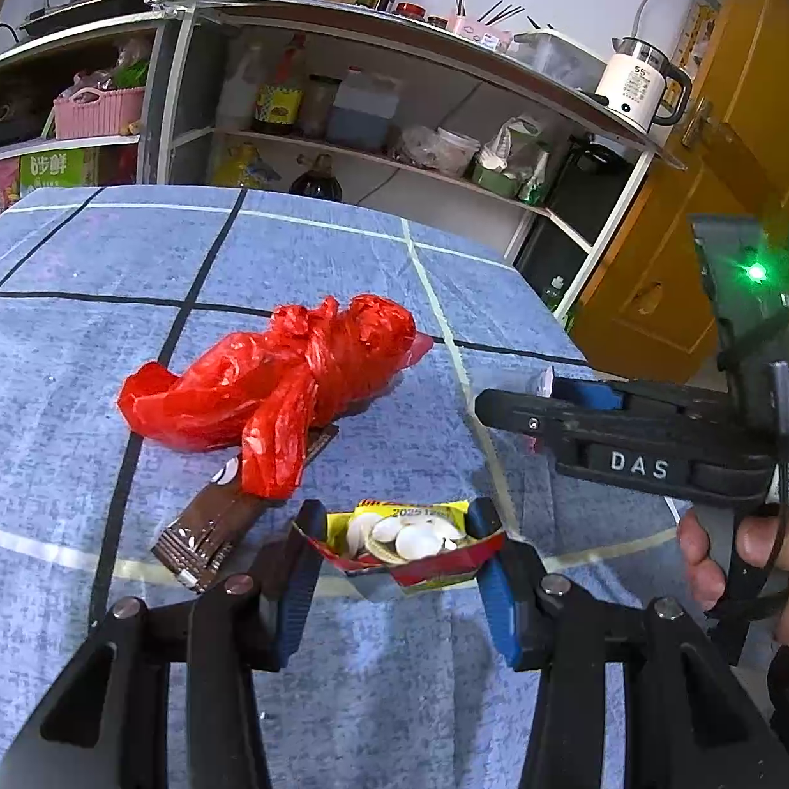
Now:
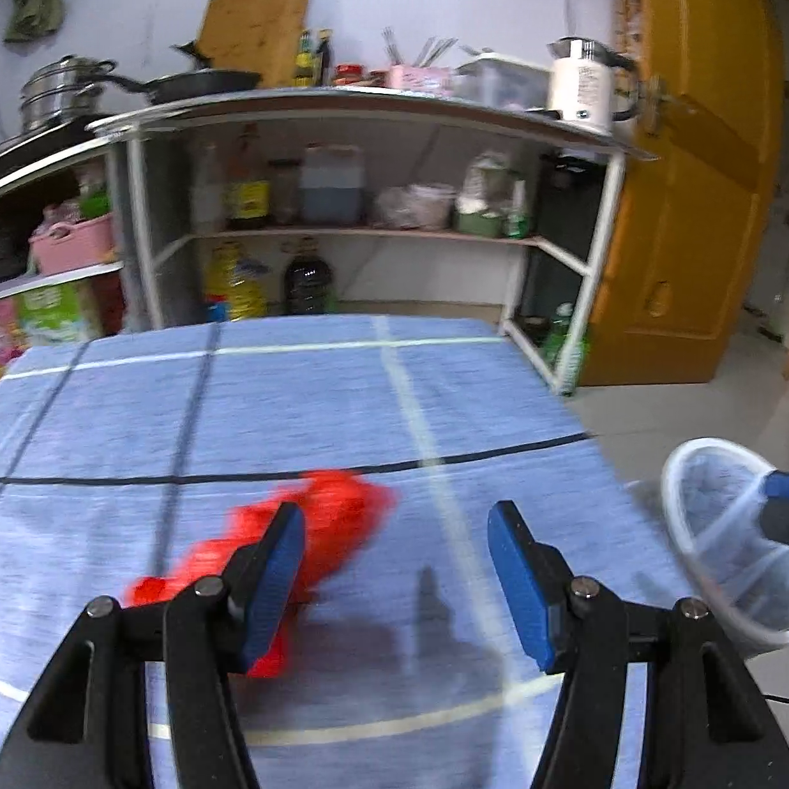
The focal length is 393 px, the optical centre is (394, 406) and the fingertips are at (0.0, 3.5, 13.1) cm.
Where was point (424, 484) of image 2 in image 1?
[440, 356]
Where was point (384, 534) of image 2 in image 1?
[400, 389]
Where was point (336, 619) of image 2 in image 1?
[350, 457]
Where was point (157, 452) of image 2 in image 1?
[169, 280]
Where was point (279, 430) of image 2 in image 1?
[302, 282]
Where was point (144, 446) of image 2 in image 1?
[156, 273]
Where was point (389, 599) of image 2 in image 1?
[401, 448]
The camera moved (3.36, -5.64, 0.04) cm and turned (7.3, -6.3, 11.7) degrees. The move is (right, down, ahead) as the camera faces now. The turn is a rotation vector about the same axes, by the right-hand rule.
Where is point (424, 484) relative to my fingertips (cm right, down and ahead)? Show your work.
Same point in image 1: (440, 356)
Lens distortion: small
Without the rotation = (440, 356) rotated by (-7.3, 6.3, -11.7) degrees = (477, 393)
Shift in y = 393 - 484 = -91 px
Pixels from centre = 393 - 406 = -13 px
Depth = (focal length * move down - pixels from centre * move ahead) / shift = (393 * (-5.64) - (-13) * 0.04) / (-91) = (-2216.52 - (-0.52)) / (-91) = -2216 / (-91) = 24.4 cm
Right of the camera = (x - centre x) * depth / focal length = (424 - 394) * 24.4 / 393 = 1.9 cm
Down from the camera = (y - centre y) * depth / focal length = (484 - 406) * 24.4 / 393 = 4.8 cm
Offset = (right, down, depth) - fingertips = (1.9, 4.8, 24.4) - (0.0, 3.5, 13.1) = (1.9, 1.3, 11.3) cm
Between the fingers? no
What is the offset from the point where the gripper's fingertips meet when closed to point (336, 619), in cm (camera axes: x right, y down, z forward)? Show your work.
Same point in image 1: (350, 457)
Lens distortion: too large to triangulate
Estimated depth ~ 16.6 cm
Right of the camera ~ -2.8 cm
Down from the camera ~ 10.2 cm
Offset = (right, down, depth) - fingertips = (-2.8, 10.2, 16.6) - (0.0, 3.5, 13.1) = (-2.8, 6.7, 3.5) cm
Between the fingers? no
